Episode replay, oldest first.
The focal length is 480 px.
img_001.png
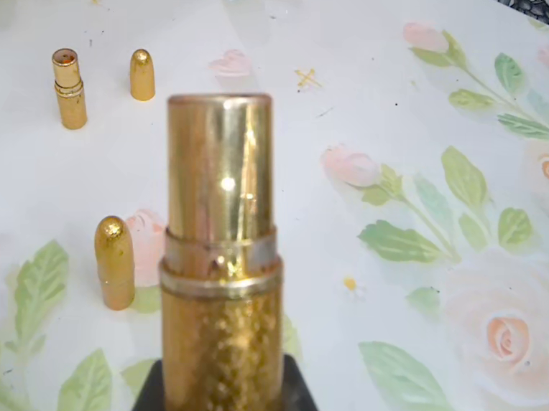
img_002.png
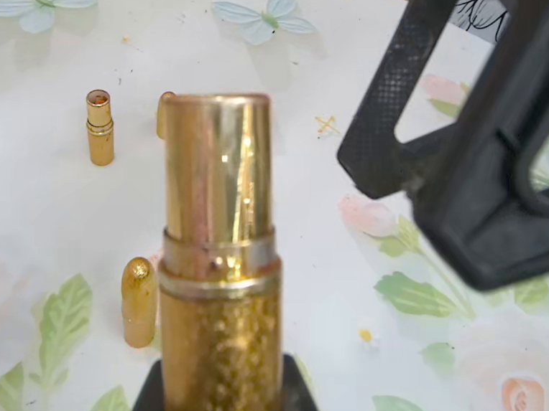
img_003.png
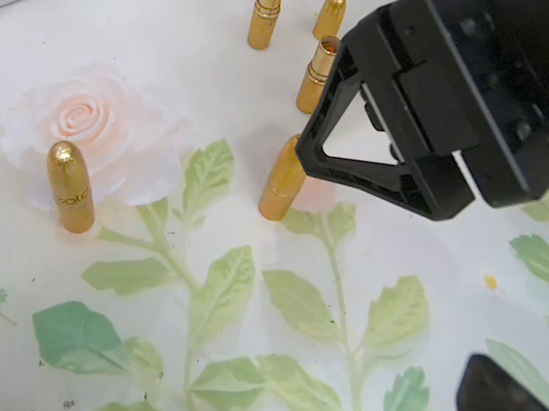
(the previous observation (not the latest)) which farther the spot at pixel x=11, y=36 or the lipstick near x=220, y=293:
The spot at pixel x=11, y=36
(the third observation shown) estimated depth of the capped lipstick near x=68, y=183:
232 mm
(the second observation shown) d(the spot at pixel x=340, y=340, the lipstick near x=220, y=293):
274 mm
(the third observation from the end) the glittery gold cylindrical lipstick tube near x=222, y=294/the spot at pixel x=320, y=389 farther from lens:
The spot at pixel x=320, y=389
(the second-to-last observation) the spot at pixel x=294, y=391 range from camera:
82 mm
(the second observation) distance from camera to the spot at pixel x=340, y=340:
330 mm
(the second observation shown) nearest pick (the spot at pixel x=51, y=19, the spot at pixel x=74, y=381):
The spot at pixel x=74, y=381
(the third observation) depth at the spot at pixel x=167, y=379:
263 mm
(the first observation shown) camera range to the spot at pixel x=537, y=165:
410 mm
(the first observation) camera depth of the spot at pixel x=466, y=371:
310 mm
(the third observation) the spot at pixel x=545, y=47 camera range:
144 mm
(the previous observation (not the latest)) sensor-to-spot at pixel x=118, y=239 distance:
337 mm
